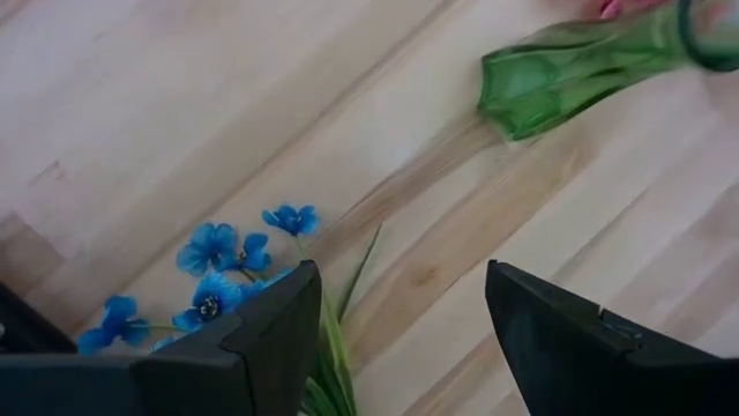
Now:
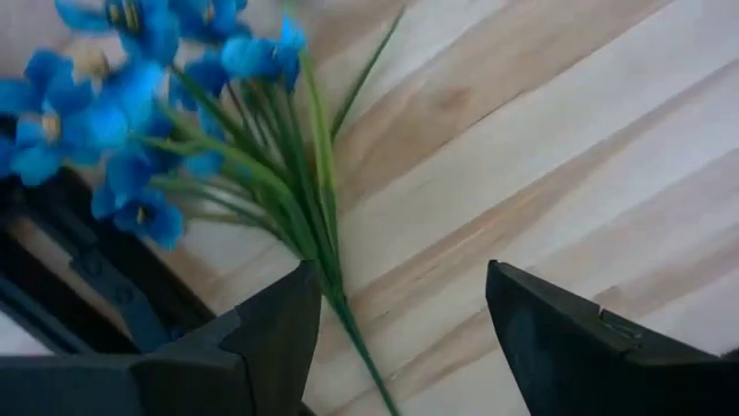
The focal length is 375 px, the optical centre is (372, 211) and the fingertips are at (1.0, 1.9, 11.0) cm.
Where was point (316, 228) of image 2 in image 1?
[337, 401]
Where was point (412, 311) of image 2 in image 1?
out of view
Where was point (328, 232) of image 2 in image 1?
[346, 401]
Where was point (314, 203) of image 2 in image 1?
[333, 382]
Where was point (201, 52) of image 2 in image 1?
[242, 281]
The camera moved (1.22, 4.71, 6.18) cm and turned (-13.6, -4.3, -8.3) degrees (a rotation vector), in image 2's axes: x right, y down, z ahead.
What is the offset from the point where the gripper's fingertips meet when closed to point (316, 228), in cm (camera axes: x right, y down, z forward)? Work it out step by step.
Same point in image 1: (337, 401)
Lens distortion: small
With the camera's turn undone = (337, 401) rotated by (13.6, 4.3, 8.3) degrees = (348, 295)
Shift in y = 295 - 228 = 67 px
Pixels from centre = 295 - 211 = 84 px
Depth = (focal length * move down - pixels from centre * move ahead) / shift = (375 * 4.71 - 84 * 6.18) / 67 = (1766.25 - 519.12) / 67 = 1247.13 / 67 = 18.6 cm
Right of the camera = (x - centre x) * depth / focal length = (316 - 372) * 18.6 / 375 = -2.8 cm
Down from the camera = (y - centre y) * depth / focal length = (228 - 211) * 18.6 / 375 = 0.8 cm
From the fingertips = (right, down, depth) - fingertips = (-2.8, 0.8, 18.6) - (1.0, 1.9, 11.0) = (-3.8, -1.1, 7.6) cm
Is that point where the fingertips would close? no
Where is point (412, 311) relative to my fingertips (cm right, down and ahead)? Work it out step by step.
Same point in image 1: out of view, so can't triangulate
Depth ~ 23.6 cm
Right of the camera = (x - centre x) * depth / focal length = (412 - 372) * 23.6 / 375 = 2.5 cm
Down from the camera = (y - centre y) * depth / focal length = (311 - 211) * 23.6 / 375 = 6.3 cm
From the fingertips = (right, down, depth) - fingertips = (2.5, 6.3, 23.6) - (1.0, 1.9, 11.0) = (1.5, 4.4, 12.6) cm
Is that point where the fingertips would close? no
